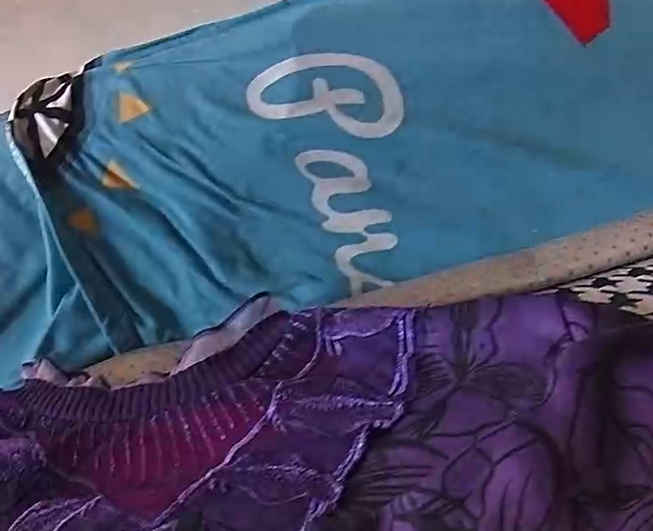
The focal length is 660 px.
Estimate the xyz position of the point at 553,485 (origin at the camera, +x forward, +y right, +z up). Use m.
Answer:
(0.213, 0.081, -0.073)

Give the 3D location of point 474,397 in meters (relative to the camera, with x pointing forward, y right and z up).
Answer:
(0.280, 0.065, -0.056)

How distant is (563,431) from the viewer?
0.228m

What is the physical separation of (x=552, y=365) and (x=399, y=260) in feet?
0.450

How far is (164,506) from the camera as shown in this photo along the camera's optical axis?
27.2cm

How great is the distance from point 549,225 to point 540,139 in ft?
0.172

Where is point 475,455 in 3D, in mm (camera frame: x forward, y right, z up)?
(248, 60, -72)

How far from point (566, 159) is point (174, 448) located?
280 millimetres

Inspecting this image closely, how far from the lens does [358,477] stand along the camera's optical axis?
260mm

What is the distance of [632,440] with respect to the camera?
22.2cm

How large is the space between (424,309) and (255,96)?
15.2cm

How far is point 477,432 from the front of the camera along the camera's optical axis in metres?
0.263

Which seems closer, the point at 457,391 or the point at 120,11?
the point at 457,391

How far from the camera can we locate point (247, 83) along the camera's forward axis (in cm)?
36.6

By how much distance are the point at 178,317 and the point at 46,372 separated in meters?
0.085

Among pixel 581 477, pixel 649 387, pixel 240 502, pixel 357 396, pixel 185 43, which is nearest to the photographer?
pixel 581 477

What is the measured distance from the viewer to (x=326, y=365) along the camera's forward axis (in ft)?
1.060

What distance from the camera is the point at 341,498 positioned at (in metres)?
0.254

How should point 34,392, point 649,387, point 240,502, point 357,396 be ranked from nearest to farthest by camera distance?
1. point 649,387
2. point 240,502
3. point 357,396
4. point 34,392

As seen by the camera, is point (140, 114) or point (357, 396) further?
point (140, 114)

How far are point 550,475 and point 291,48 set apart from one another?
0.869ft

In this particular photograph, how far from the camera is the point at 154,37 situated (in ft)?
1.393

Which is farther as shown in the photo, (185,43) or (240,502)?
(185,43)
